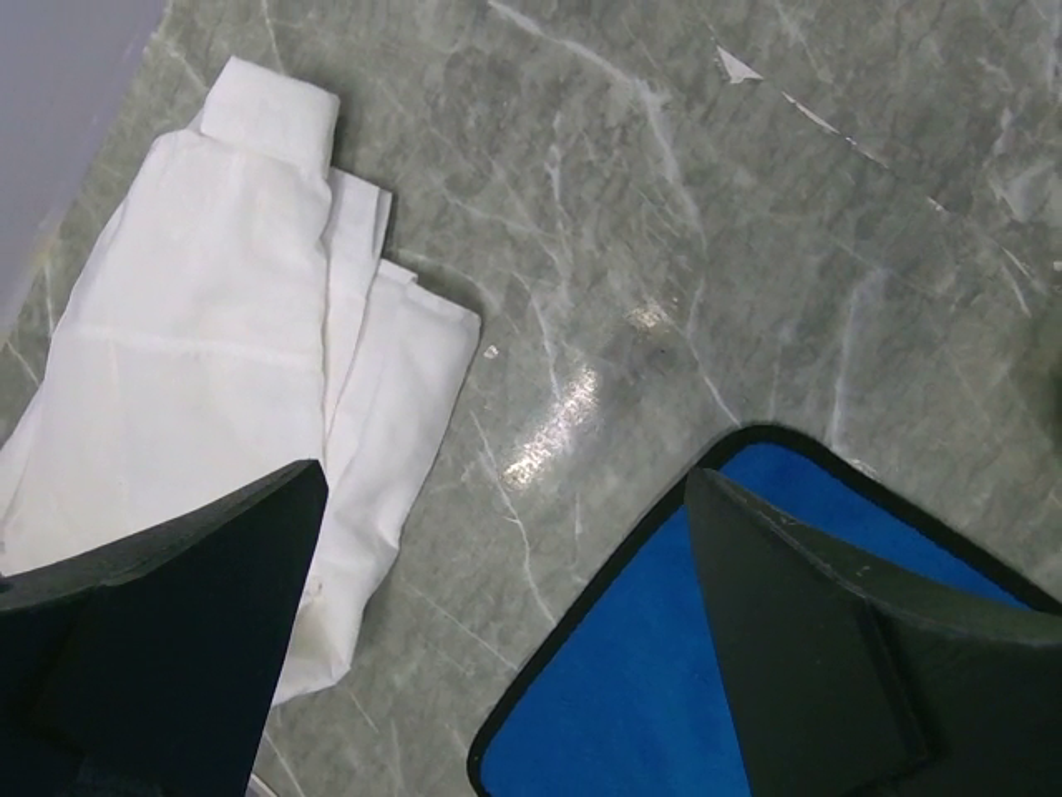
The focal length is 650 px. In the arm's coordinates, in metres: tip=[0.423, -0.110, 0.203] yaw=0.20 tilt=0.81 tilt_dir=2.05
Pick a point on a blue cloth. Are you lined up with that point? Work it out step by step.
Blue cloth: at (624, 714)
Spot straight below the gripper: (621, 400)
Gap right in the image ≈ 0.007 m
Gap up in the image ≈ -0.169 m
Image right, in the arm's axes = (cos(yaw), sin(yaw)) = (cos(0.20), sin(0.20)) = (0.980, 0.199)
Image up, in the arm's axes = (-sin(yaw), cos(yaw)) = (-0.199, 0.980)
Move = gap right * image right + gap up * image up = 0.007 * (0.980, 0.199) + (-0.169) * (-0.199, 0.980) = (0.040, -0.164) m
New position = tip + move = (0.423, -0.110) + (0.040, -0.164) = (0.463, -0.274) m
Length of the move = sqrt(0.040^2 + (-0.164)^2) = 0.169 m
Lined up (within 0.02 m)? 0.169 >= 0.02, so no
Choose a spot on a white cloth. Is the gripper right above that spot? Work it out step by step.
White cloth: at (238, 339)
Spot straight below the gripper: (621, 400)
Gap right in the image ≈ -0.206 m
Gap up in the image ≈ 0.027 m
Image right, in the arm's axes = (cos(yaw), sin(yaw)) = (cos(0.20), sin(0.20)) = (0.980, 0.199)
Image up, in the arm's axes = (-sin(yaw), cos(yaw)) = (-0.199, 0.980)
Move = gap right * image right + gap up * image up = -0.206 * (0.980, 0.199) + 0.027 * (-0.199, 0.980) = (-0.207, -0.015) m
New position = tip + move = (0.423, -0.110) + (-0.207, -0.015) = (0.216, -0.125) m
Length of the move = sqrt((-0.207)^2 + (-0.015)^2) = 0.208 m
Lined up (within 0.02 m)? 0.208 >= 0.02, so no
